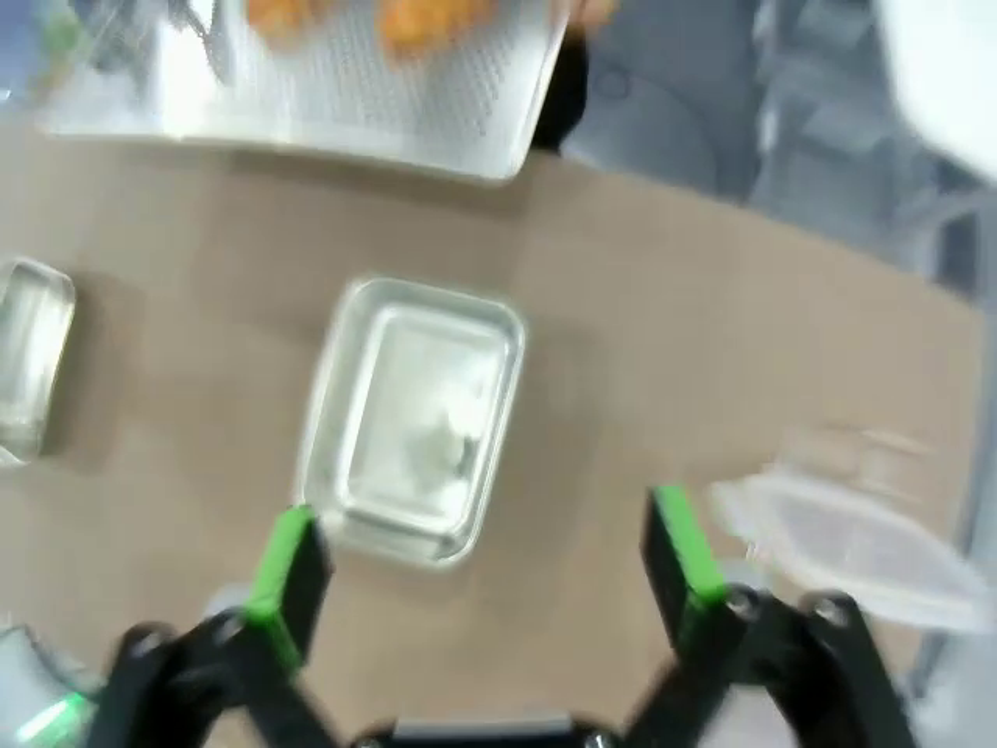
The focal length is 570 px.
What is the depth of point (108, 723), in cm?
6.1
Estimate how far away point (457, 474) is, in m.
0.418
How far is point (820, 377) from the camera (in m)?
0.420
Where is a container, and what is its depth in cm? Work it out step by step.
Location: (421, 365)
Opposite edges: (375, 550), (438, 288)
Apparent span = √((438 − 375)² + (550 − 288)²) = 269 px
Physical span ≈ 20.9 cm
Distance = focal length × physical span ÷ apparent span = 570 × 20.9 ÷ 269 = 44.3 cm
